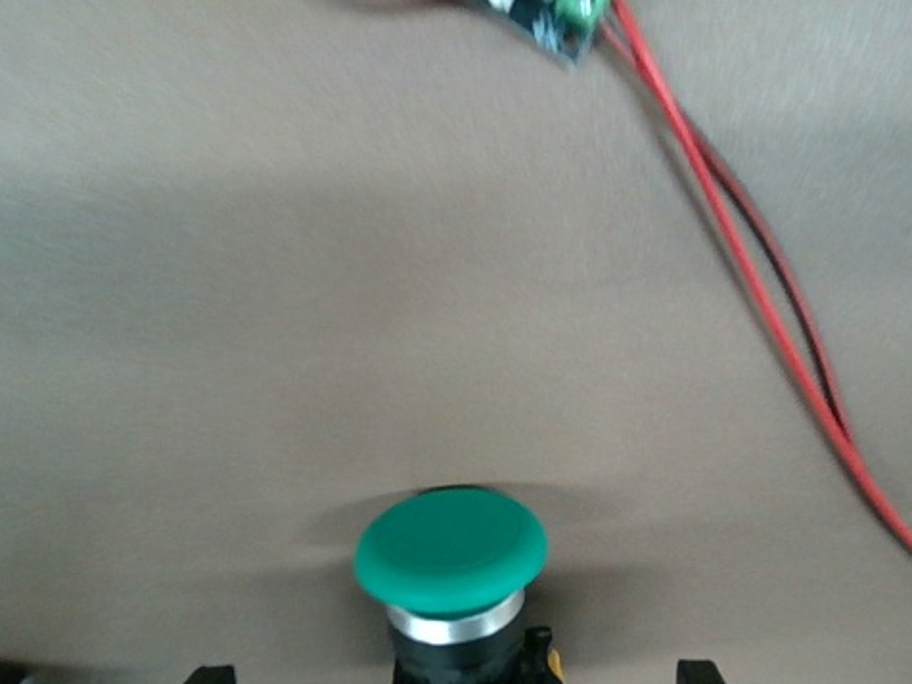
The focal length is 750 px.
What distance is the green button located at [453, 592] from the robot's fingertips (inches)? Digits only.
1.3

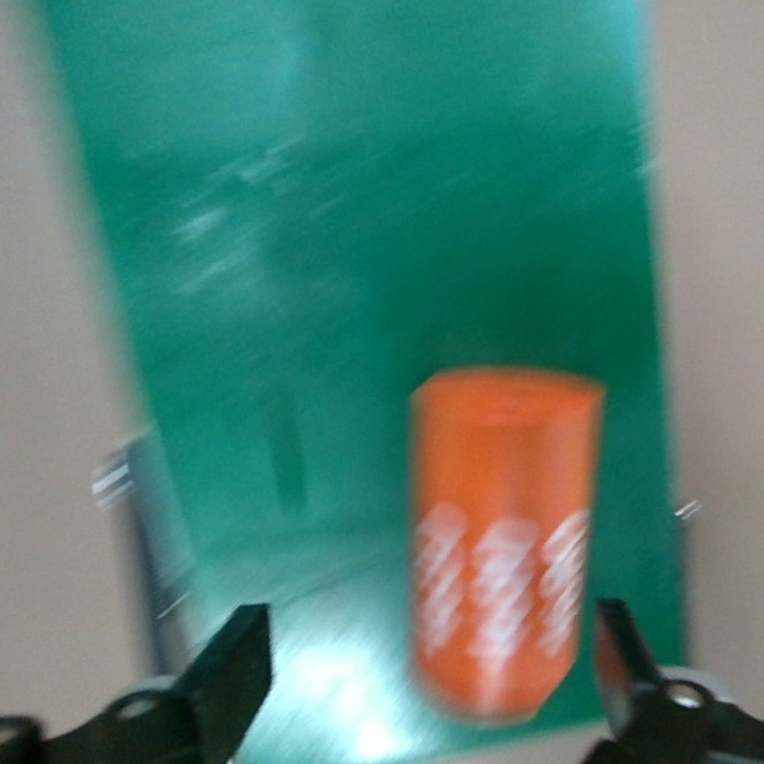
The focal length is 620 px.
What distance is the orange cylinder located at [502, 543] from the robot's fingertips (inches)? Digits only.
1.3

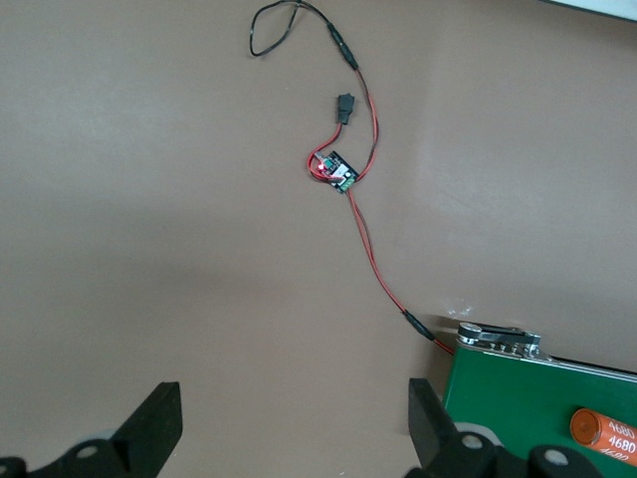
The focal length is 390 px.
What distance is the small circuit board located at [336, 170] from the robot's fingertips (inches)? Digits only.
15.3

